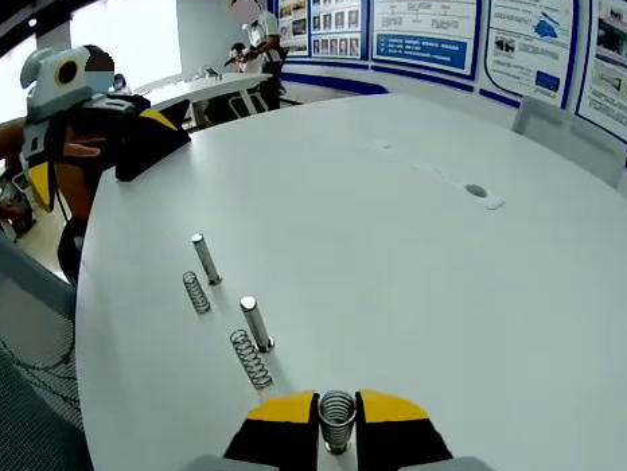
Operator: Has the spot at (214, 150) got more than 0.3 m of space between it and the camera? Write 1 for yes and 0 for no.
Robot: 1
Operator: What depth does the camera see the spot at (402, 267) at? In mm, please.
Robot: I'd say 282 mm.
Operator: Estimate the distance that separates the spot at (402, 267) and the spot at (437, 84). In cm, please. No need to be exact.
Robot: It comes to 237 cm.
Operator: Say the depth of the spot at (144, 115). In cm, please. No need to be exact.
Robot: It's about 22 cm away.
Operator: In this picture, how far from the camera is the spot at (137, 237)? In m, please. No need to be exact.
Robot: 0.36 m.
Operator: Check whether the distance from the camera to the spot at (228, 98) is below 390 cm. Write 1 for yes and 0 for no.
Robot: 1
